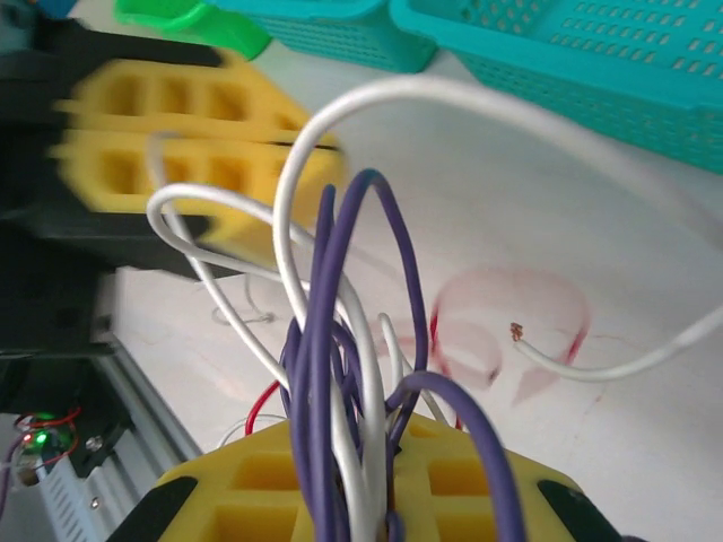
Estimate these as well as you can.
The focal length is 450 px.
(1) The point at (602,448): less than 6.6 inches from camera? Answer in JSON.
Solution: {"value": false}
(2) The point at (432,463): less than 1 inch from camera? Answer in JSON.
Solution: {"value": false}
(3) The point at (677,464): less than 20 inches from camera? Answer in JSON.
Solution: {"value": true}
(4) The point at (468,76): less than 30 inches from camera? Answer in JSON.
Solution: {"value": true}
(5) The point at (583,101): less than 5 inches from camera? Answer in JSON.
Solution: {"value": false}
